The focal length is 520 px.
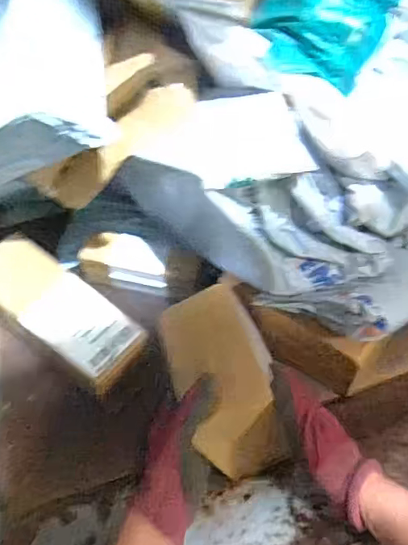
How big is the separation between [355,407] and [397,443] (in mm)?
75

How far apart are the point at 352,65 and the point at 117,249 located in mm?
385

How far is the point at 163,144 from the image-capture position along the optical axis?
1.859ft

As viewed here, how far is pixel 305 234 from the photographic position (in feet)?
1.672

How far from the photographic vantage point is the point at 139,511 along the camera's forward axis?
437mm

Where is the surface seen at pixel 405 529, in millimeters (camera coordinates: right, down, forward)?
(151, 192, 383)

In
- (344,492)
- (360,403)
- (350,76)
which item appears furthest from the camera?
(360,403)

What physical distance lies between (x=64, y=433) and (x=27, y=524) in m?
0.108

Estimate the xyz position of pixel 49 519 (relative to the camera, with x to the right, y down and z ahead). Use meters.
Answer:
(-0.164, 0.262, 0.560)

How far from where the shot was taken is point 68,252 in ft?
2.609

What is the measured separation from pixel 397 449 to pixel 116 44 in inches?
20.37

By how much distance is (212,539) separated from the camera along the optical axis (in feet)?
1.621

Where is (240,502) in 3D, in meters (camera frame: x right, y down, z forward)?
(0.037, 0.233, 0.525)

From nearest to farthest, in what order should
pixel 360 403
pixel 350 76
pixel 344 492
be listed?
pixel 344 492, pixel 350 76, pixel 360 403

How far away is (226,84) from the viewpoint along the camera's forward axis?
513 mm

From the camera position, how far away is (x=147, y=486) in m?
0.445

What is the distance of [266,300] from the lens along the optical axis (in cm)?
57.2

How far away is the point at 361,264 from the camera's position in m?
0.540

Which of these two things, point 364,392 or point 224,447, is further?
point 364,392

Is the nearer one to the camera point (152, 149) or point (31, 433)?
point (152, 149)

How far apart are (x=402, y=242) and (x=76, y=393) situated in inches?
17.70

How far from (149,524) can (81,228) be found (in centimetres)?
47.9

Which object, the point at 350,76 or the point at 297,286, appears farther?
the point at 297,286
